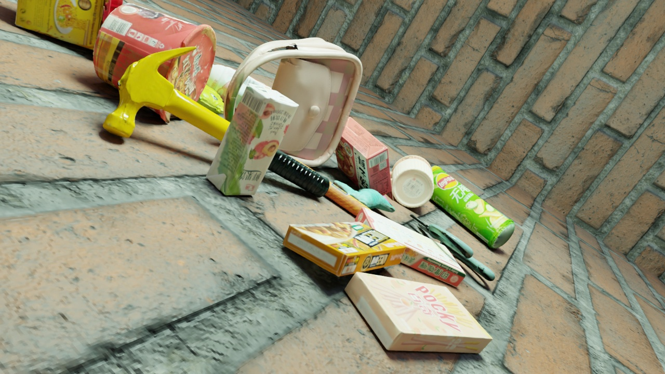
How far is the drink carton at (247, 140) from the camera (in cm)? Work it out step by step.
Edges: (274, 89), (225, 195)
Physical size ≈ 13.1 cm
Apparent size = √((274 - 225)² + (195 - 89)²) = 117 px
Focal length ≈ 480 px
Distance from the camera = focal length · physical size / apparent size = 480 · 13.1 / 117 = 53.7 cm
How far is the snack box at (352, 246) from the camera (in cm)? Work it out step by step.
Edges: (292, 250), (404, 245)
Physical size ≈ 12.6 cm
Apparent size = √((404 - 292)² + (250 - 245)²) = 112 px
Distance from the camera = focal length · physical size / apparent size = 480 · 12.6 / 112 = 54.0 cm
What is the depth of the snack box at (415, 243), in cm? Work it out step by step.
Edges: (355, 219), (465, 273)
Physical size ≈ 17.1 cm
Apparent size = √((465 - 355)² + (273 - 219)²) = 123 px
Distance from the camera = focal length · physical size / apparent size = 480 · 17.1 / 123 = 66.7 cm
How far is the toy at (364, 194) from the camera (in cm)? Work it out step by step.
Edges: (336, 180), (386, 211)
Physical size ≈ 9.3 cm
Apparent size = √((386 - 336)² + (211 - 180)²) = 59 px
Distance from the camera = focal length · physical size / apparent size = 480 · 9.3 / 59 = 75.7 cm
